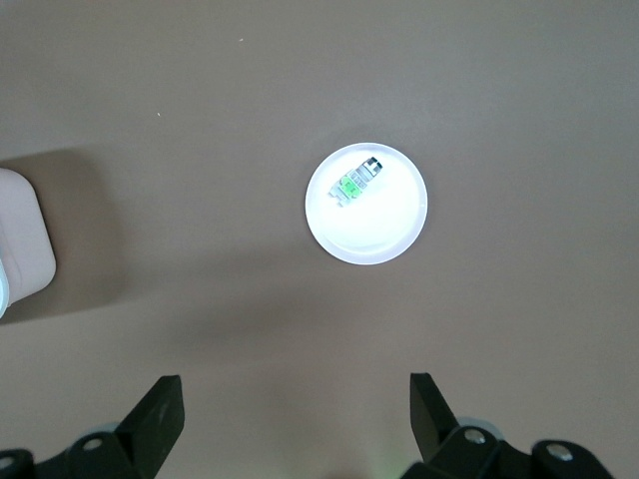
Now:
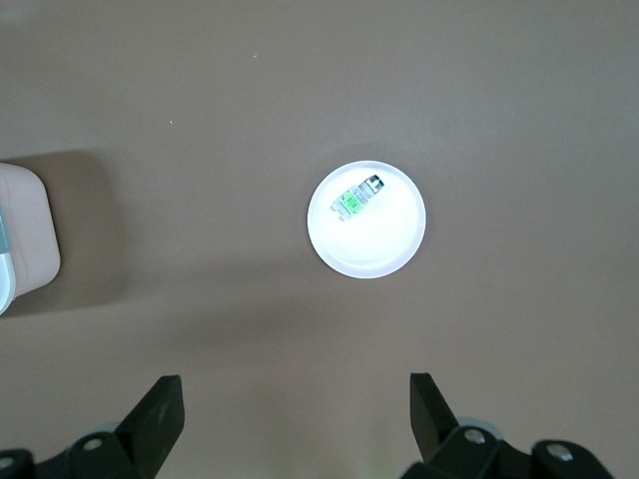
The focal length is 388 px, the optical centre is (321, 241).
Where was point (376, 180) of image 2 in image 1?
[374, 162]
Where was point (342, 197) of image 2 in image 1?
[340, 182]
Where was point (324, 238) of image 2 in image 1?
[324, 225]
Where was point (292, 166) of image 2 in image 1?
[286, 153]
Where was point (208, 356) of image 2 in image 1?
[212, 352]
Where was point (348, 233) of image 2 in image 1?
[348, 218]
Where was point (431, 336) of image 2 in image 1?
[439, 320]
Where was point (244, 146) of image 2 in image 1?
[235, 135]
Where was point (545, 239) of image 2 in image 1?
[552, 215]
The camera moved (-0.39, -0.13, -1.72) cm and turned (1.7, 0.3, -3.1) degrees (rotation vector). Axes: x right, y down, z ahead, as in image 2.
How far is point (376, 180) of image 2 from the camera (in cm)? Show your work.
Same point in image 1: (374, 162)
Lens distortion: small
Without the rotation = (374, 162) rotated by (-1.7, -0.3, 3.1) degrees = (376, 177)
Shift in y = 177 - 180 = -3 px, too small to triangulate
Depth: about 59.3 cm
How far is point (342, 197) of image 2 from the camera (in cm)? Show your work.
Same point in image 1: (340, 182)
Lens distortion: small
Without the rotation = (340, 182) rotated by (-1.7, -0.3, 3.1) degrees = (341, 195)
Shift in y = 195 - 197 = -2 px, too small to triangulate
Depth: about 59.3 cm
